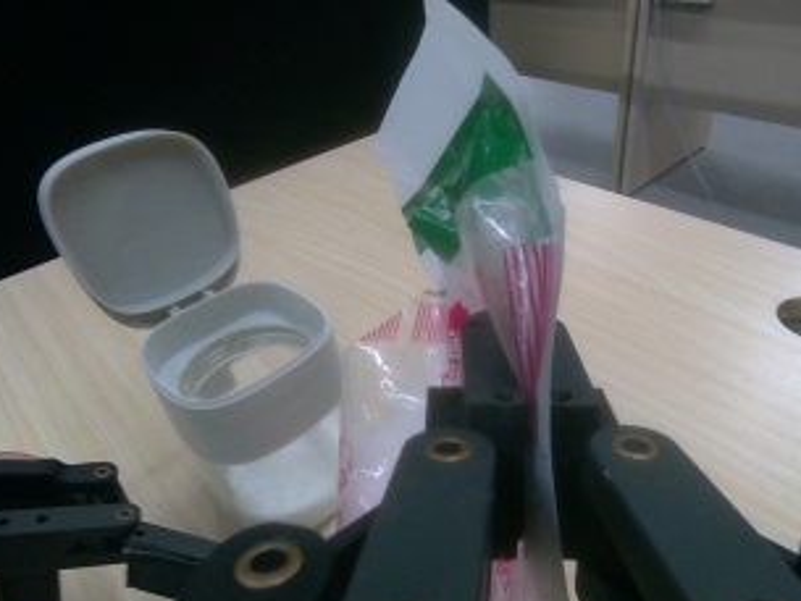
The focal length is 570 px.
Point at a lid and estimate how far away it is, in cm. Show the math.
Pixel: (135, 192)
Edges: (62, 256), (224, 182)
Size in the image = √((224 - 62)² + (256 - 182)²) = 178 px
True size ≈ 7.5 cm
Depth = focal length × true size / size in the image = 570 × 7.5 / 178 = 24.0 cm
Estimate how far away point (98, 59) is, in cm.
58.0
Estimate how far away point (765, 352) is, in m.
0.36
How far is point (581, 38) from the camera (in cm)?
160.8
